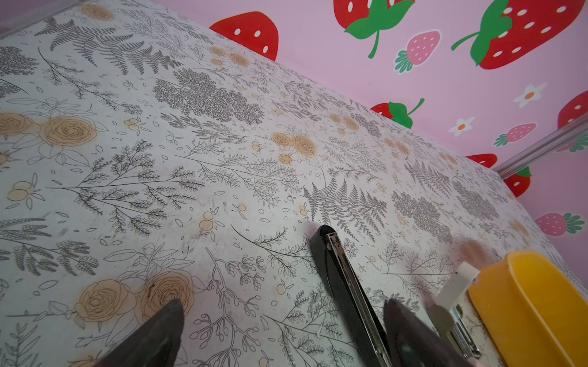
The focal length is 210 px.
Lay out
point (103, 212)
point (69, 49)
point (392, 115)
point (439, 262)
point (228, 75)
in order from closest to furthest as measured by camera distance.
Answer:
point (103, 212) → point (69, 49) → point (439, 262) → point (228, 75) → point (392, 115)

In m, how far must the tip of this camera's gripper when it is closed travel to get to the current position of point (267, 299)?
0.108

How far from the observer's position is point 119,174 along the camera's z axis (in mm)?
199

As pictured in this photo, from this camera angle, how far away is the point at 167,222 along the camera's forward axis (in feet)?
0.633

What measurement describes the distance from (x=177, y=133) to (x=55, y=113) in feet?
0.354

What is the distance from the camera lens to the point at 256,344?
0.169 m

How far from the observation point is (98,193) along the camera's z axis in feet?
0.601

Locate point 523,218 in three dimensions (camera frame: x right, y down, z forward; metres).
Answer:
(0.655, 0.067, 0.564)

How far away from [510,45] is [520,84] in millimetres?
120

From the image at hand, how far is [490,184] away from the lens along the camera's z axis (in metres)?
0.605

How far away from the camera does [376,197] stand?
0.345 meters

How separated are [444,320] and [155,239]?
0.324 m

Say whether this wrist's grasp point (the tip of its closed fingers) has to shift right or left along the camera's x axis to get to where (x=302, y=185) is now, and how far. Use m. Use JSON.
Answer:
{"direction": "right", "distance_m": 0.024}

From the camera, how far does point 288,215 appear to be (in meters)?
0.252

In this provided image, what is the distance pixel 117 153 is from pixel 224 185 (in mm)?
109

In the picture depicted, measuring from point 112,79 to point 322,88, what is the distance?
400mm

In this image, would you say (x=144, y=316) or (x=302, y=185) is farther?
(x=302, y=185)

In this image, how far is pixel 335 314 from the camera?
20.9cm

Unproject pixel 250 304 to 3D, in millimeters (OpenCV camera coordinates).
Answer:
(-31, 94, 183)

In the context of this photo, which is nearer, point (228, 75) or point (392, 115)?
point (228, 75)

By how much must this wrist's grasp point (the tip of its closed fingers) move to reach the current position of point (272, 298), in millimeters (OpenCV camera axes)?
(-12, 43, 99)

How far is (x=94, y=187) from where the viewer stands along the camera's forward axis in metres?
0.184

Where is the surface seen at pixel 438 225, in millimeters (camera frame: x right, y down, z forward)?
(277, 57, 373)

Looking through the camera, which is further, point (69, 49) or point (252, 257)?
point (69, 49)

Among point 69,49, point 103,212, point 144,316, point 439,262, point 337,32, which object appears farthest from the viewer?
point 337,32

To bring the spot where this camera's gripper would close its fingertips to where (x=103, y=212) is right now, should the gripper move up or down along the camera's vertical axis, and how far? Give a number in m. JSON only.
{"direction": "up", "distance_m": 0.035}

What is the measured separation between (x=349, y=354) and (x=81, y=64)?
0.429 m
